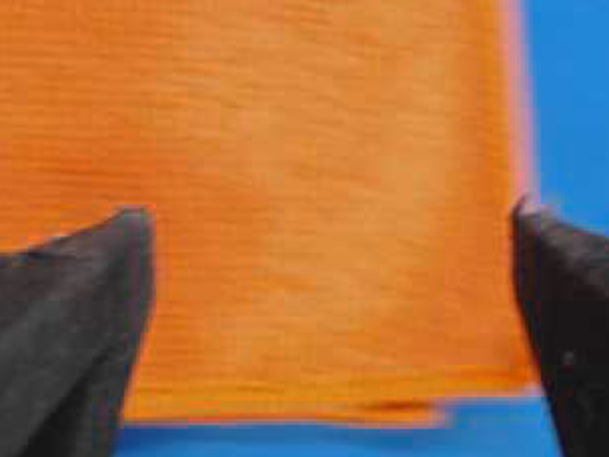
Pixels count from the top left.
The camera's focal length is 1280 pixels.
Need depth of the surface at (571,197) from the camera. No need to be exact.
9 inches.

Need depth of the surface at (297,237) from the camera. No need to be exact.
9 inches.

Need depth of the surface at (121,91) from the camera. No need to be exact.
8 inches.

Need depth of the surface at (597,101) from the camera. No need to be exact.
9 inches.

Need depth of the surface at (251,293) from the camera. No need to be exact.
8 inches.

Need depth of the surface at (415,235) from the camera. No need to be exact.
9 inches.

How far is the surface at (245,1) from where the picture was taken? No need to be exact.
9 inches.

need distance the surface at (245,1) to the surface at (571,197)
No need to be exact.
3 inches.

